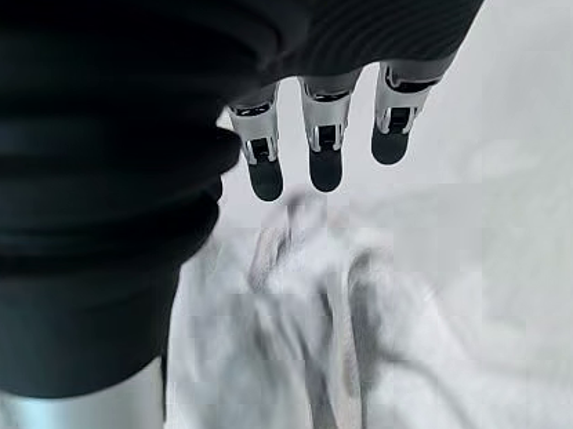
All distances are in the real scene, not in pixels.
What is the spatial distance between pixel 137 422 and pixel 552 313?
187 millimetres

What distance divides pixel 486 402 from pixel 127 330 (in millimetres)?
171

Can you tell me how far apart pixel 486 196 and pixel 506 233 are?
2.5cm

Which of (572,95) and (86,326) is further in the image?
(572,95)

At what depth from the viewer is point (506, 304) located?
20.0 cm

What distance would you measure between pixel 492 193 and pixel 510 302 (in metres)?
0.07

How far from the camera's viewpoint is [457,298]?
20.7 centimetres

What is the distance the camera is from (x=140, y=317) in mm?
61

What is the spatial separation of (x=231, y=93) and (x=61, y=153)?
0.03 m

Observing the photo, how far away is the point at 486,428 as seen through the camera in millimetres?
174

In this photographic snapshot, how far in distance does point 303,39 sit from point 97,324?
56 millimetres

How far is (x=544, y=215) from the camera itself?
0.22 metres

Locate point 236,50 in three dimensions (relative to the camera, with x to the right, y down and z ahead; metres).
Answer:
(-0.007, -0.023, 0.061)

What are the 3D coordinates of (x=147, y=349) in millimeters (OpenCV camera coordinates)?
(-21, 20, 65)

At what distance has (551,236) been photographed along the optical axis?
21.6 cm

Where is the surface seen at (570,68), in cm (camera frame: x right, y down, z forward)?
(17.6, -9.0, 27.4)

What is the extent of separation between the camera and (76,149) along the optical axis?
0.151 feet

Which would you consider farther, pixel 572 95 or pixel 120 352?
pixel 572 95

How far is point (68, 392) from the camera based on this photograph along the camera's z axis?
59 mm

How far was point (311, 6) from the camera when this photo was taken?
7.2 centimetres
